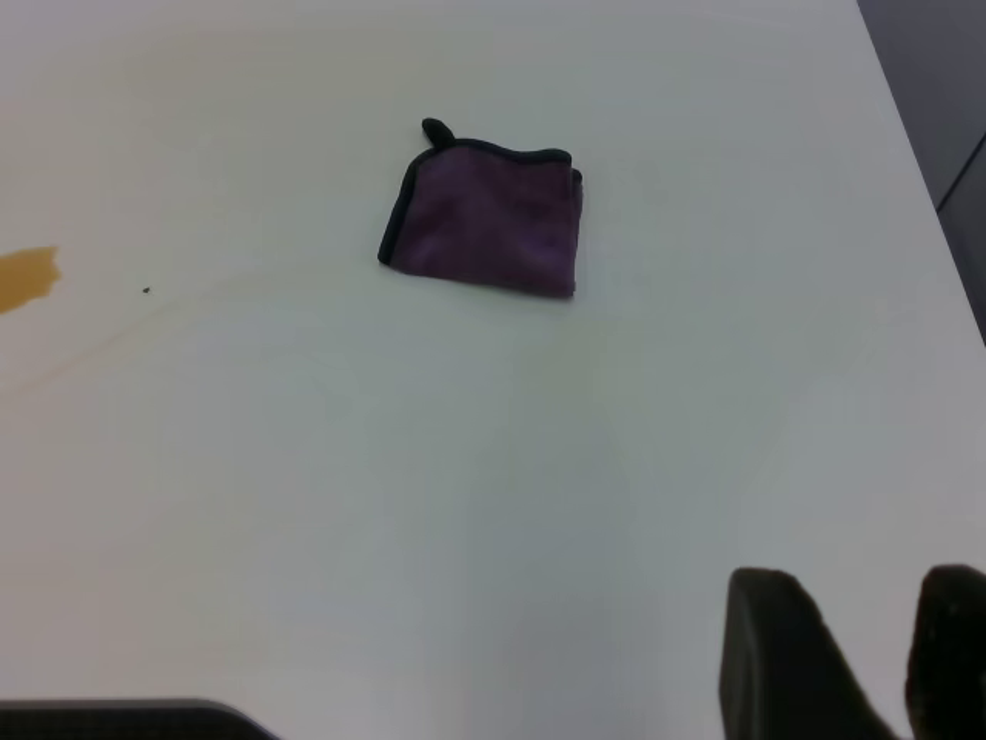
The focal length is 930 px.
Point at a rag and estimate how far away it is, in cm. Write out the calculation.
Position in the image: (484, 222)
Edges: (399, 191), (579, 235)
Size in the image = √((579 - 399)² + (235 - 191)²) = 185 px
Physical size ≈ 11.9 cm
Distance = focal length × physical size / size in the image = 930 × 11.9 / 185 = 59.8 cm
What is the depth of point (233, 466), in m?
0.52
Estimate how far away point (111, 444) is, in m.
0.52
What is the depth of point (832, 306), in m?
0.60
